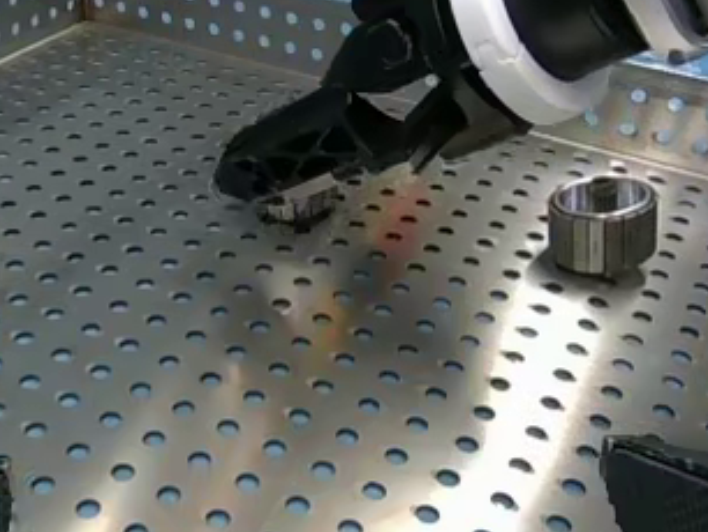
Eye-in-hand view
1. which of the spot at pixel [72, 82] and the spot at pixel [232, 489] does the camera see from farther away
Reply in plain English.
The spot at pixel [72, 82], I'd say.
2. Work out how far the spot at pixel [17, 445] is from the camera's viewpoint. Reply in plain English.
Roughly 237 millimetres from the viewpoint.
3. How far does the spot at pixel [292, 285] sit from the spot at pixel [232, 489]? Reply in plain English.
93 millimetres
4. please estimate depth for the spot at pixel [49, 211]
Reply in plain English.
Somewhere near 333 millimetres.
